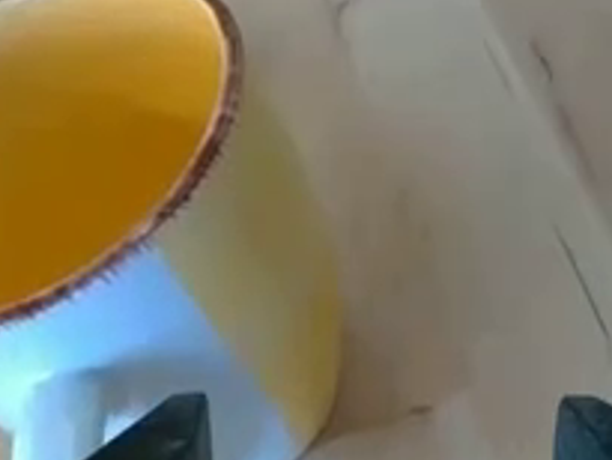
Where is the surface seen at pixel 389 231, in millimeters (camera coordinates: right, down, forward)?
(23, 1, 264)

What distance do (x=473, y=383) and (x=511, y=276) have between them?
3.1 centimetres

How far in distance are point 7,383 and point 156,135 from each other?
0.070m

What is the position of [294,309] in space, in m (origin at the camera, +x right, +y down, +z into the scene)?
(-0.002, 0.015, 0.185)

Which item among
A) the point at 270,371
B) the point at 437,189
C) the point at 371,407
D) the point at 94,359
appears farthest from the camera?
the point at 437,189

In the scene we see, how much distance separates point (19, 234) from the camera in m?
0.206

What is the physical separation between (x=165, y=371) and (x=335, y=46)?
17.6 cm

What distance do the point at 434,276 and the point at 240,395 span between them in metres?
0.084

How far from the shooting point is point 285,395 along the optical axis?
0.195m

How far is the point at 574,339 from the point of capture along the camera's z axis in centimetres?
22.7

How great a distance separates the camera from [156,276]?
153 mm

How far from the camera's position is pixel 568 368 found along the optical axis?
223 mm

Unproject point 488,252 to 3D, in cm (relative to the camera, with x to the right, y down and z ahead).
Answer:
(4.7, 0.6, 25.0)

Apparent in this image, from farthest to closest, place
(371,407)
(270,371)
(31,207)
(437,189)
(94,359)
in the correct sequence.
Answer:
1. (437,189)
2. (371,407)
3. (31,207)
4. (270,371)
5. (94,359)

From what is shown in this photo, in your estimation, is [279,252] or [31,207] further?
[31,207]

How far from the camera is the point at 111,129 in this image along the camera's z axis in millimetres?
211

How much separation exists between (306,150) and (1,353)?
0.154 metres

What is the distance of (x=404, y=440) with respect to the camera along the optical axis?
0.226m

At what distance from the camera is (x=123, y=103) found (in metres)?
0.208

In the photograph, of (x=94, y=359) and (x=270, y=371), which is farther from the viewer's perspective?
(x=270, y=371)

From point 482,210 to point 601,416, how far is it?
161 mm

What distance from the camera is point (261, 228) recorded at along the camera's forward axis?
16.9cm
